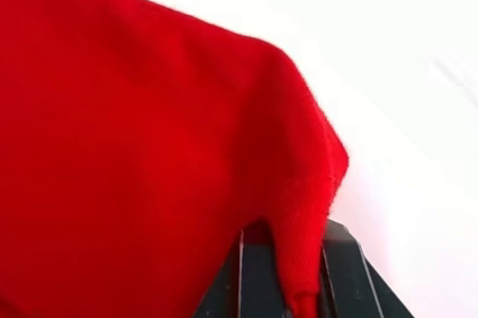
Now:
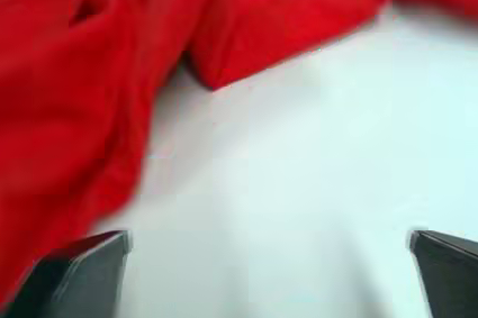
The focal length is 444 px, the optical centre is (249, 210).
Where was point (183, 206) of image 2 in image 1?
out of view
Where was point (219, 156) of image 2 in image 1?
out of view
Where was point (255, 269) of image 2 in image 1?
out of view
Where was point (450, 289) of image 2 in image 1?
on the gripper
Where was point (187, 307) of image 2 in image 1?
out of view
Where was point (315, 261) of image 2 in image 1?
out of view
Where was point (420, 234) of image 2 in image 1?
on the gripper
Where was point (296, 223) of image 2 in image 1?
out of view
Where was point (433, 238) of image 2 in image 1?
on the gripper
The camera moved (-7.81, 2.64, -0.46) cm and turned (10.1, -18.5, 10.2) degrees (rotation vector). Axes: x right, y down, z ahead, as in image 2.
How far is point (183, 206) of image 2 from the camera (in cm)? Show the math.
Same point in image 1: out of view, so can't triangulate
Estimated depth ≈ 15.6 cm
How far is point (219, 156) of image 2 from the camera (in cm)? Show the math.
Same point in image 1: out of view, so can't triangulate
Estimated depth ≈ 17.2 cm
